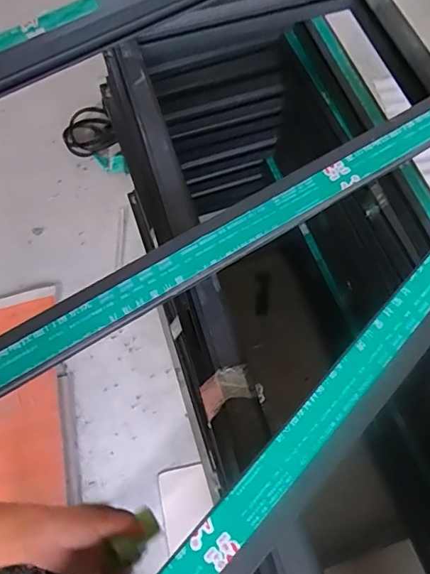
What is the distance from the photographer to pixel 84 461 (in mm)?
1313

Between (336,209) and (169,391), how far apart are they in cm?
69.0

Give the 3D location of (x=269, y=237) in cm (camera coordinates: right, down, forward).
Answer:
(7.2, -6.3, 62.2)

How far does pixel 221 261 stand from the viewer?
1.965ft

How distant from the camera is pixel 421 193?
0.775 meters

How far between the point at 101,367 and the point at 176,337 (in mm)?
329

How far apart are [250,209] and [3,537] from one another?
1.531 feet

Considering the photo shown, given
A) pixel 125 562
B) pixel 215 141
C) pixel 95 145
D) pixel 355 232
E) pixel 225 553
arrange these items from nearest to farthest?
pixel 225 553 < pixel 125 562 < pixel 355 232 < pixel 215 141 < pixel 95 145

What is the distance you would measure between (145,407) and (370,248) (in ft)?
2.499

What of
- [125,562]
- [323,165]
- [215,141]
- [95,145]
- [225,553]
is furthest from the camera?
[95,145]

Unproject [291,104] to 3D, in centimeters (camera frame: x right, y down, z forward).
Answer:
(20.5, -48.1, 127.6)

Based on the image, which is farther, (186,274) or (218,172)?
(218,172)

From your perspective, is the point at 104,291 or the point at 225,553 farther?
the point at 104,291

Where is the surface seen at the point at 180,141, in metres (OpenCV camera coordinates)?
(-0.090, -0.381, 1.263)

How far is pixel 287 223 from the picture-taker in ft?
2.040

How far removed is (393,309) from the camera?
556mm

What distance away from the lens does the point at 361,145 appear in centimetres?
67.1

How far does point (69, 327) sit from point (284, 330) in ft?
3.156

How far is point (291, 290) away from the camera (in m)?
1.460

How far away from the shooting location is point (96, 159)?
5.799ft

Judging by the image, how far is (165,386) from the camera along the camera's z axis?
4.506 feet

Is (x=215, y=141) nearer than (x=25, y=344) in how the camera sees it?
No

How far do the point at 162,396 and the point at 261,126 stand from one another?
0.814 metres
